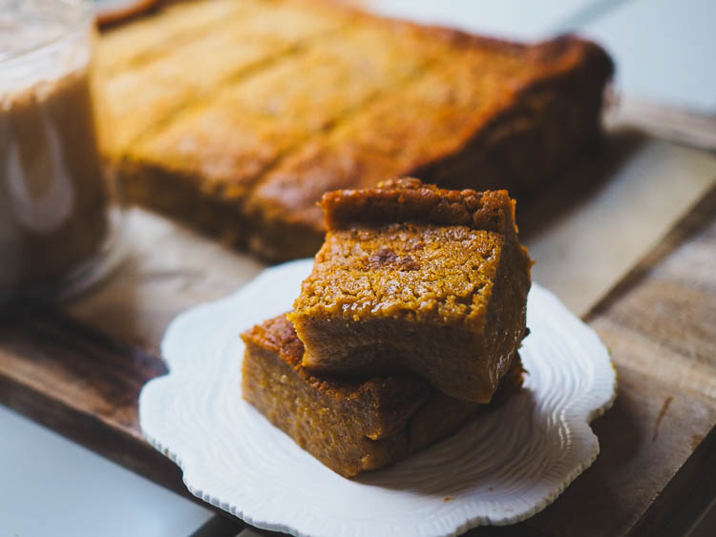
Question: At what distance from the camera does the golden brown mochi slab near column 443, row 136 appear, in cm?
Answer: 50.3

